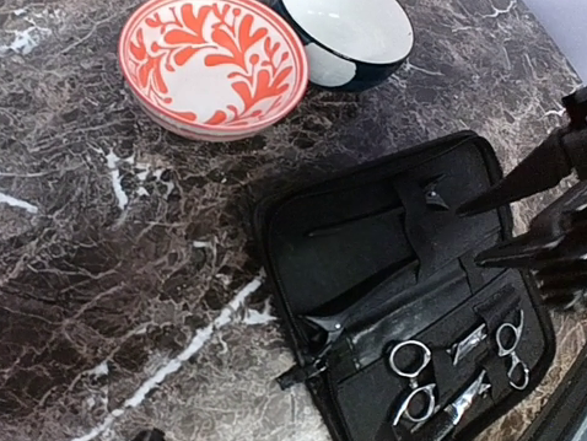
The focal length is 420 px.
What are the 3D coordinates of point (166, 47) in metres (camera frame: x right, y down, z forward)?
(-0.084, -0.116, 0.257)

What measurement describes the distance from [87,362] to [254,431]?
0.102 m

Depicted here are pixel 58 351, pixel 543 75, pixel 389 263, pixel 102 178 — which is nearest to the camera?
pixel 58 351

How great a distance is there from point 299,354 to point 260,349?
0.023 metres

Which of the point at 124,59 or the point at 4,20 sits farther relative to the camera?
the point at 4,20

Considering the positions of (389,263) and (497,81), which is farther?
(497,81)

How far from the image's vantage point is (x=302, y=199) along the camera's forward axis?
0.244 meters

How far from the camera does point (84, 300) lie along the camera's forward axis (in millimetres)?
213

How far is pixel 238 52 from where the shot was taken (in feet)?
0.909

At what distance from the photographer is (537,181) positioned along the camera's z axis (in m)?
0.185

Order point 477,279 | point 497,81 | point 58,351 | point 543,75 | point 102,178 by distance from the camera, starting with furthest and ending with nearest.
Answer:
point 543,75
point 497,81
point 477,279
point 102,178
point 58,351

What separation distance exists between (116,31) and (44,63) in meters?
0.061

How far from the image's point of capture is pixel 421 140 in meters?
0.346

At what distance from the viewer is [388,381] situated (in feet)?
0.830

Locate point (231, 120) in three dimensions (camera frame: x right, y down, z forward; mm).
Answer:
(-40, -64, 265)

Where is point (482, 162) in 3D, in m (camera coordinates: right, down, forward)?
(0.156, -0.048, 0.324)

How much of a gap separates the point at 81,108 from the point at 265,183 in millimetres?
135

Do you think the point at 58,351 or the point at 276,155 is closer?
the point at 58,351

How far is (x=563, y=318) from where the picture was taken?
13.48 inches

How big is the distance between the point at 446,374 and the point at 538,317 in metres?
0.125

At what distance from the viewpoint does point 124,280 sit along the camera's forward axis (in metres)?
0.225

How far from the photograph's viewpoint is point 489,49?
45.1 centimetres

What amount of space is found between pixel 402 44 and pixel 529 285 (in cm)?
22.4
